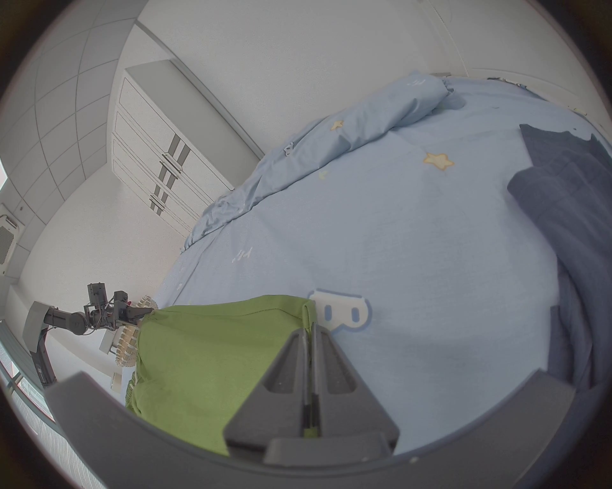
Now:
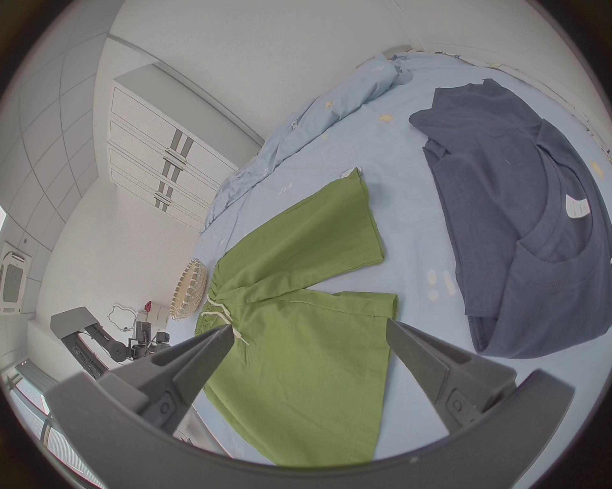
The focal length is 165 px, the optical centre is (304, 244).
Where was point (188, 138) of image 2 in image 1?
[186, 147]
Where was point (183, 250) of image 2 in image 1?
[171, 258]
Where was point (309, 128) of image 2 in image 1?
[304, 157]
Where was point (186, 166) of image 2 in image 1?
[182, 175]
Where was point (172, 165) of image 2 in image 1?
[168, 171]
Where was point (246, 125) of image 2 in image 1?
[253, 141]
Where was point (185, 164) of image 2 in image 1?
[181, 172]
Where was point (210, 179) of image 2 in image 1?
[204, 193]
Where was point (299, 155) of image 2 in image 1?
[281, 198]
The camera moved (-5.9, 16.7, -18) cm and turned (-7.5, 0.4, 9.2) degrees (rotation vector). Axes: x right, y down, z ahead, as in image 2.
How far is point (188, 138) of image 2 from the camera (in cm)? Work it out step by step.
In image 1: (186, 147)
Lens distortion: too large to triangulate
Estimated depth ≈ 103.5 cm
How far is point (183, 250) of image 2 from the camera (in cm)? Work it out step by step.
In image 1: (171, 258)
Lens distortion: too large to triangulate
Estimated depth ≈ 225.4 cm
